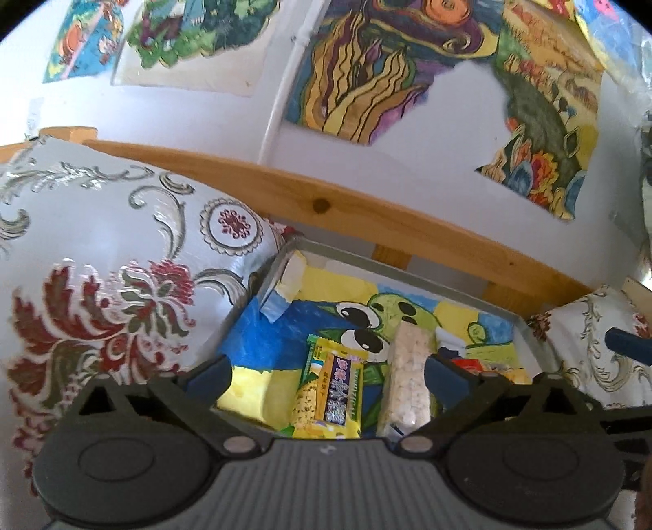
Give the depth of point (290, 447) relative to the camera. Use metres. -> 0.056 metres
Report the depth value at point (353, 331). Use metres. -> 0.305 metres
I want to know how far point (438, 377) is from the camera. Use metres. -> 0.122 metres
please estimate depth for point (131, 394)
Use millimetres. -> 78 millimetres
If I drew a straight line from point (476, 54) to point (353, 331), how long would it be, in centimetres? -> 44.2 centimetres
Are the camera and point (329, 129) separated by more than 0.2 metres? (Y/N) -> Y
